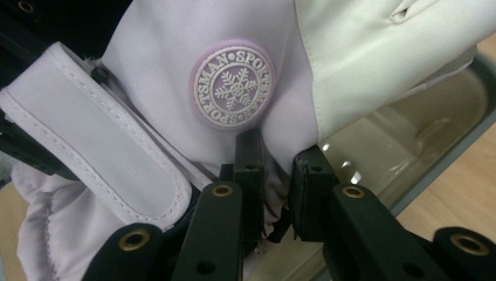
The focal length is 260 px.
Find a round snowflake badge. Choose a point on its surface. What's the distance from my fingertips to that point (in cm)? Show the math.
Where the fingertips would meet: at (267, 155), depth ≈ 11.2 cm
Round snowflake badge: at (234, 86), depth ≈ 7.8 cm
Ahead = object depth − fingertip depth = 7.8 − 11.2 = -3.4 cm
Right of the fingertips ≈ -1.3 cm
Down from the fingertips ≈ -2.3 cm
Distance = √(ahead² + right² + down²) = √((-3.4)² + (-1.3)² + (-2.3)²) = 4.3 cm
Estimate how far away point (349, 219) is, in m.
0.061
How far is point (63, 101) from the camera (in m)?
0.072
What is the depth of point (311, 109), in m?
0.082
